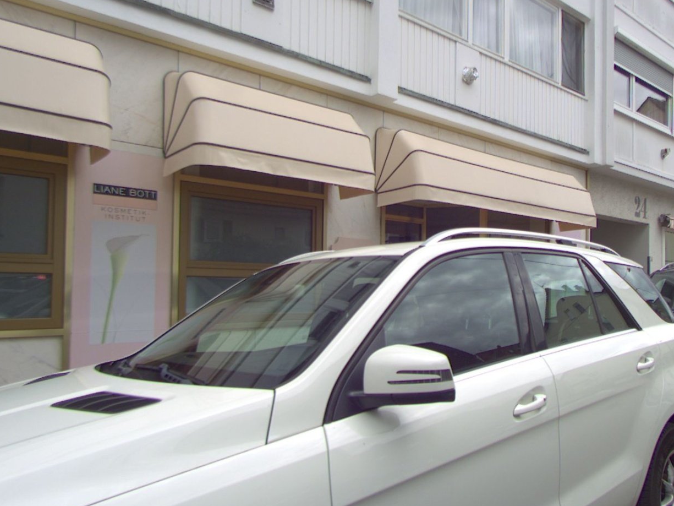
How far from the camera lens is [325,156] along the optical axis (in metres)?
5.19

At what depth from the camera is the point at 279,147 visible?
4.89m

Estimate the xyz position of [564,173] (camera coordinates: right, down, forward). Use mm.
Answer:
(3480, -1172, 8082)

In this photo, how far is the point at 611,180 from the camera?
10.1 meters

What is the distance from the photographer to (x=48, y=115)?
3.89 metres

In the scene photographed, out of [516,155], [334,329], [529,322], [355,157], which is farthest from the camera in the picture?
[516,155]

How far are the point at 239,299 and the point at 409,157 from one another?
3546 mm

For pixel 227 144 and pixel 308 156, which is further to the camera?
pixel 308 156

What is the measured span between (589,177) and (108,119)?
8.04 m

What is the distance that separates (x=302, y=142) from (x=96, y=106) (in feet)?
5.59

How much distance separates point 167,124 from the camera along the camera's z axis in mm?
5095

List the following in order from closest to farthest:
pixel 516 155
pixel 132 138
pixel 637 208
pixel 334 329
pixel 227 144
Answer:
pixel 334 329 → pixel 227 144 → pixel 132 138 → pixel 516 155 → pixel 637 208

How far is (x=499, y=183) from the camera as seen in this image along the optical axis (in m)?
6.73

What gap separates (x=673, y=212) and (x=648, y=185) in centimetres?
98

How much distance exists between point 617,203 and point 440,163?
5.87 m

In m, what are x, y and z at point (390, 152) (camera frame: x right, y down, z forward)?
(0.64, -1.12, 6.34)

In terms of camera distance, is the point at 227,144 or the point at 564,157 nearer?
the point at 227,144

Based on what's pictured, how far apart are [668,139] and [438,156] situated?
7.46m

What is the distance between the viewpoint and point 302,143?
5067 mm

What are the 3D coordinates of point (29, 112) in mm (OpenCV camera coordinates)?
(-2011, -885, 3838)

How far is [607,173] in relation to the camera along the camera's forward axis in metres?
9.99

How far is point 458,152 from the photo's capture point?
6.52 meters
